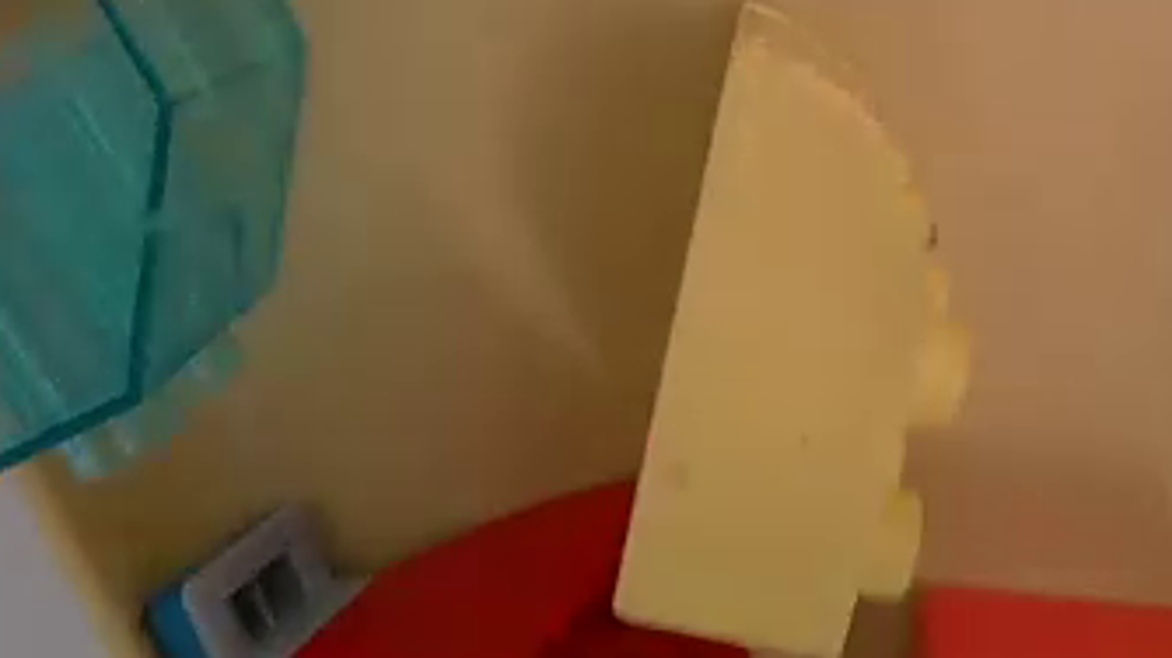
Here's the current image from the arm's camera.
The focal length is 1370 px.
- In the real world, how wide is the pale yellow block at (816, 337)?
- A grasp on the pale yellow block at (816, 337) requires a jaw opening of about 1.0 inches.
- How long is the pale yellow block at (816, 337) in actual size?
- The object referred to as the pale yellow block at (816, 337) is roughly 1.8 inches long.
